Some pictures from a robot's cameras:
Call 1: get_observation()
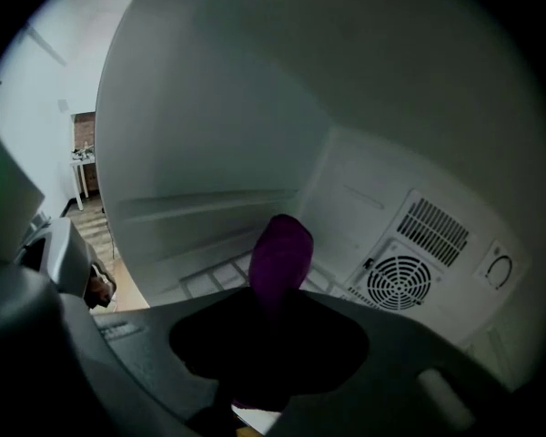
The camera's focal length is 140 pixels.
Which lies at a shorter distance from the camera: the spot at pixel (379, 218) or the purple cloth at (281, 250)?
the purple cloth at (281, 250)
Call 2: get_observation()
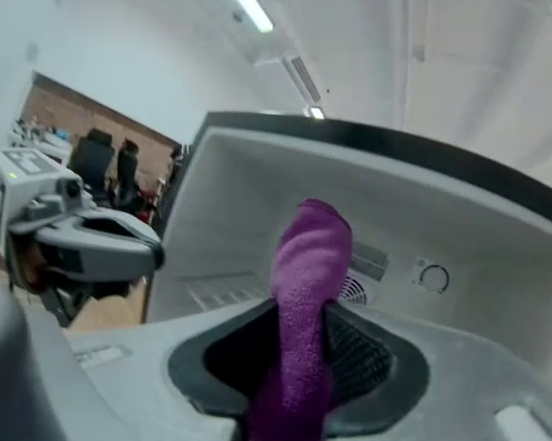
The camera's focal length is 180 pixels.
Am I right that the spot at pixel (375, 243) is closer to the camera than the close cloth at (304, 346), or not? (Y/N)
N
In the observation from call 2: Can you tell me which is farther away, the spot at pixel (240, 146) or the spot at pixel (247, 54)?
the spot at pixel (247, 54)
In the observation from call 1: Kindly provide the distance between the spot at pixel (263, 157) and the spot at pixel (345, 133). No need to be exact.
about 11 centimeters
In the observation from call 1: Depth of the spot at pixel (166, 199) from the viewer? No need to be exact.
about 7 centimeters
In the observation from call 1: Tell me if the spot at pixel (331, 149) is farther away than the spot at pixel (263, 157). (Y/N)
Y
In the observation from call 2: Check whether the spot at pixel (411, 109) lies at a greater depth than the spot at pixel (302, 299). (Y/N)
Y
